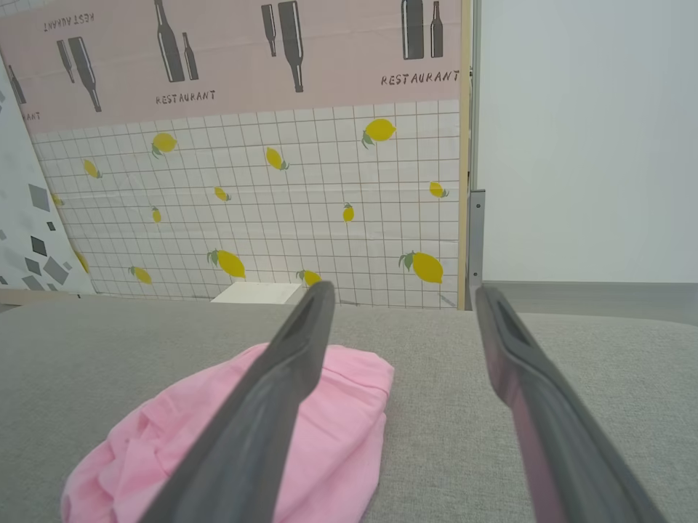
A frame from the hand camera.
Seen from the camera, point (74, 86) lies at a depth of forty inches.
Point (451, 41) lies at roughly twenty-nine inches from the camera.
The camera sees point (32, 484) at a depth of eleven inches.
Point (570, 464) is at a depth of two inches.
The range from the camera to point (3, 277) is fifty-eight inches.
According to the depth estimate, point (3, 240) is fifty-five inches from the camera.
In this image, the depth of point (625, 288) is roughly thirty-seven inches.
